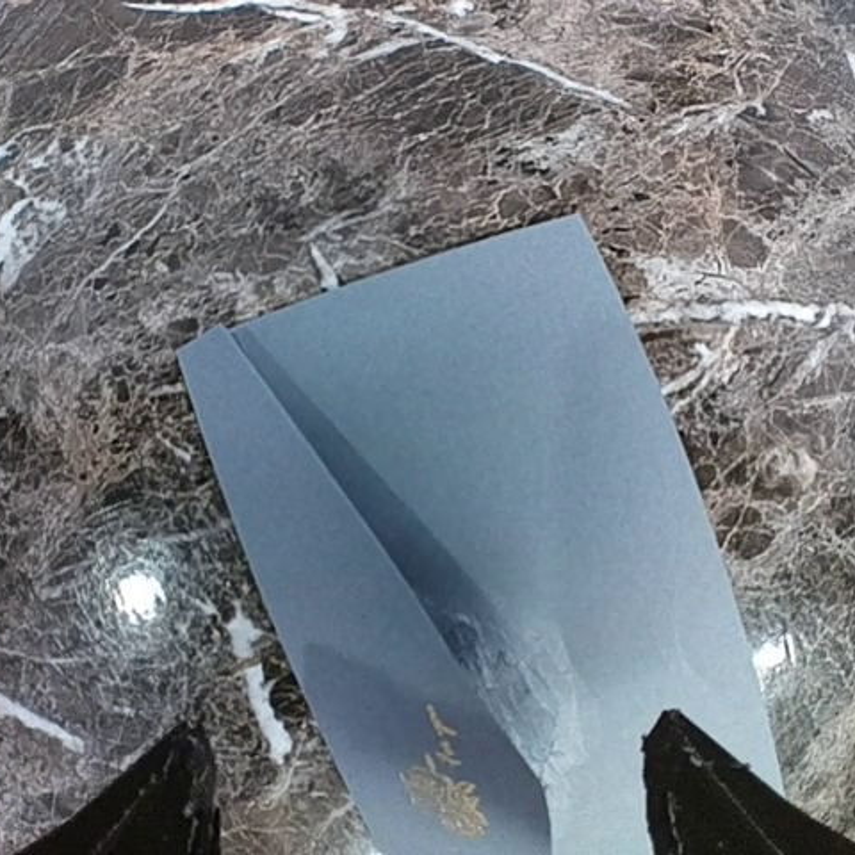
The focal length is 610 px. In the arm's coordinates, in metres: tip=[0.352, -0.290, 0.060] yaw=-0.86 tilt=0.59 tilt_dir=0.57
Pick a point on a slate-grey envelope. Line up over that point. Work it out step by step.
Slate-grey envelope: at (442, 440)
Spot straight below the gripper: (414, 692)
Gap right in the picture ~ 0.008 m
Gap up in the picture ~ 0.059 m
Picture right, in the arm's axes = (cos(yaw), sin(yaw)) = (cos(-0.86), sin(-0.86)) = (0.652, -0.758)
Picture up, in the arm's axes = (-sin(yaw), cos(yaw)) = (0.758, 0.652)
Move = gap right * picture right + gap up * picture up = 0.008 * (0.652, -0.758) + 0.059 * (0.758, 0.652) = (0.050, 0.032) m
Goal = tip + move = (0.352, -0.290) + (0.050, 0.032) = (0.402, -0.258) m
Distance to move = sqrt(0.050**2 + 0.032**2) = 0.059 m
Lined up before moving (within 0.02 m)? 0.059 >= 0.02, so no
